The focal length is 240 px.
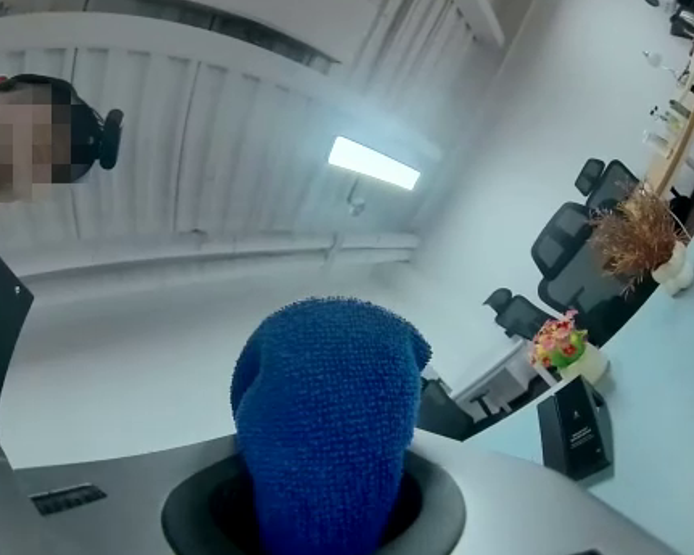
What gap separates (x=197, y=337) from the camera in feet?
6.672

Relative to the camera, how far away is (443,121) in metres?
3.273

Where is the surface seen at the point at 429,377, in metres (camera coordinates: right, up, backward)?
(1.056, -1.248, -2.908)

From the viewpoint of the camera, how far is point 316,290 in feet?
11.012

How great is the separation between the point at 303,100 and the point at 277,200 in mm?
1063

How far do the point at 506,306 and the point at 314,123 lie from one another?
8.638 feet

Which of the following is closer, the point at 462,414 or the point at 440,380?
the point at 462,414

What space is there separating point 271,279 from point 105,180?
2.176m

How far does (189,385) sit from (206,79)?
2.461 metres

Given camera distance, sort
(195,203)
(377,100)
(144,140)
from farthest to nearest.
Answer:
(377,100) > (195,203) > (144,140)

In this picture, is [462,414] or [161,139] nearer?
[161,139]

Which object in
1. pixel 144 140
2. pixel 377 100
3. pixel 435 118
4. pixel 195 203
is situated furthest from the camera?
pixel 435 118

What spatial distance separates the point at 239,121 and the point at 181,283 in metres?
1.480

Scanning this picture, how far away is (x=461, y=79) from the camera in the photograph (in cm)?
292.3

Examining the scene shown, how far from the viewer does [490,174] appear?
9.807 feet

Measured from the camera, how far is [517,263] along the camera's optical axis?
114.30 inches

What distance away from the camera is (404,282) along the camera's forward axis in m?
4.216

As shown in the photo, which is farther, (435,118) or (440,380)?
(435,118)

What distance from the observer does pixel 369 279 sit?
418.9 centimetres

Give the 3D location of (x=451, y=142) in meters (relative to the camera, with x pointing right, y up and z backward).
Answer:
(1.554, 1.978, -3.268)

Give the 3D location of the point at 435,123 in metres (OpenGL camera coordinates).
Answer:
(1.345, 2.293, -3.274)

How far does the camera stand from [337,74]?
2027 millimetres

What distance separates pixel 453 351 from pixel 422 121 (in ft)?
10.871
